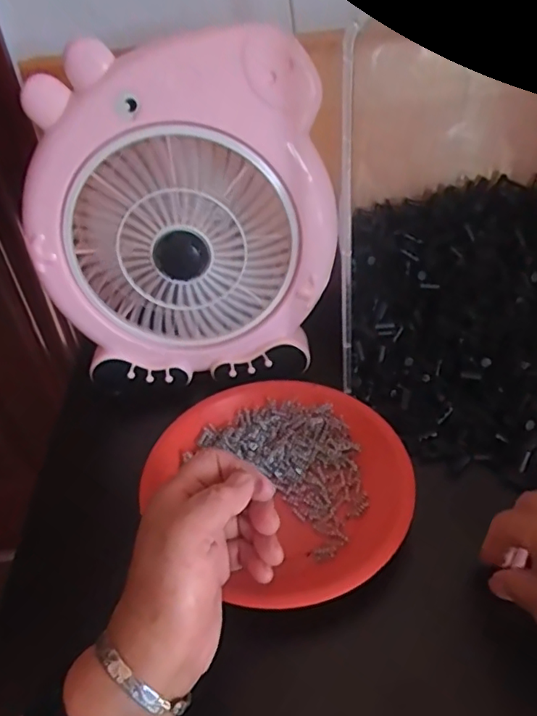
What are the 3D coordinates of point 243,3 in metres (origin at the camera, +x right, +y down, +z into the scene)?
(-0.020, -0.278, 0.444)

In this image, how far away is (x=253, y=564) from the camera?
1.065 ft

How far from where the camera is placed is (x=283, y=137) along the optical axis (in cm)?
40.9

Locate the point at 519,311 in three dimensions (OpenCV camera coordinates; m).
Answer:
(0.219, -0.041, 0.491)

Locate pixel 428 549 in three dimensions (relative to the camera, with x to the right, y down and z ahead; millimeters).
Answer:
(123, 147, 427)

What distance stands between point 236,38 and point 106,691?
38.3 cm

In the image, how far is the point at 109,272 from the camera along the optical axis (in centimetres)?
45.6

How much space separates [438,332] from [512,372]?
6.9 cm

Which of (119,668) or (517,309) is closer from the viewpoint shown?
(119,668)

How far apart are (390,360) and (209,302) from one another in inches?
6.47

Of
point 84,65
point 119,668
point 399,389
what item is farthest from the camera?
point 399,389

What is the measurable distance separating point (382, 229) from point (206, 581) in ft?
1.21

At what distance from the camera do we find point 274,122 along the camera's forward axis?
0.40m

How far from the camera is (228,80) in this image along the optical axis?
0.38 meters

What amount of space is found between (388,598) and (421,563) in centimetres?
3.7

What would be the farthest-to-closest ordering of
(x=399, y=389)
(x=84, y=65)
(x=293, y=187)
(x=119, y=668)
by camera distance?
(x=399, y=389), (x=293, y=187), (x=84, y=65), (x=119, y=668)

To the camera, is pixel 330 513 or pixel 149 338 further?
pixel 149 338

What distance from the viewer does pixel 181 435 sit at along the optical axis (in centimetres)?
45.4

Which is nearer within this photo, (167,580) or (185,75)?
(167,580)

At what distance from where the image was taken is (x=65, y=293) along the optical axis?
458 mm

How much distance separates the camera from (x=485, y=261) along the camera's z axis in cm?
50.3

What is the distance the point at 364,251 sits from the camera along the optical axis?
51.3 centimetres

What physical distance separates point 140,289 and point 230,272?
0.08 m
